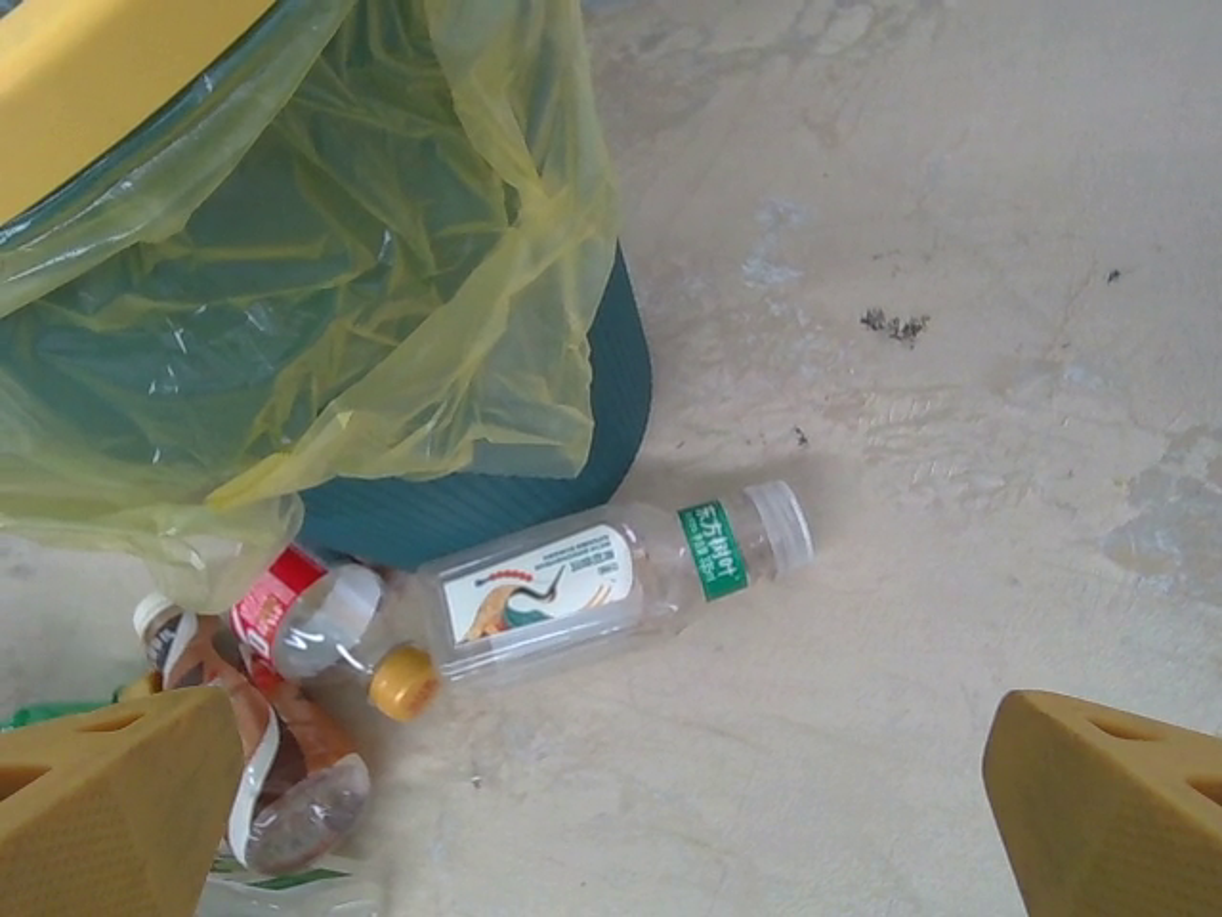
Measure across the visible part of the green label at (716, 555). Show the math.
Actual size ~ 3.9 cm
Edge pixels: (700, 504), (729, 593)
Size in pixels = sqrt((729 - 700)**2 + (593 - 504)**2) = 94 px
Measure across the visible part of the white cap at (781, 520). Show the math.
Actual size ~ 3.8 cm
Edge pixels: (766, 484), (801, 567)
Size in pixels = sqrt((801 - 766)**2 + (567 - 484)**2) = 90 px
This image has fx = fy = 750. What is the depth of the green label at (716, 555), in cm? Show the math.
Depth = focal length * actual size / size in pixels = 750 * 3.9 / 94 = 31.1 cm
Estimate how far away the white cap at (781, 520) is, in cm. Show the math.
Depth = focal length * actual size / size in pixels = 750 * 3.8 / 90 = 31.7 cm
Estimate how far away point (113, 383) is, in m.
0.132
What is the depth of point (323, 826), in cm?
32.5
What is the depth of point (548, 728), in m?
0.341
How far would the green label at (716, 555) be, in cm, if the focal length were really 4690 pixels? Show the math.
Depth = focal length * actual size / size in pixels = 4690 * 3.9 / 94 = 194.6 cm
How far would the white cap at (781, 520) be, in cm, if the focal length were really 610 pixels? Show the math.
Depth = focal length * actual size / size in pixels = 610 * 3.8 / 90 = 25.8 cm
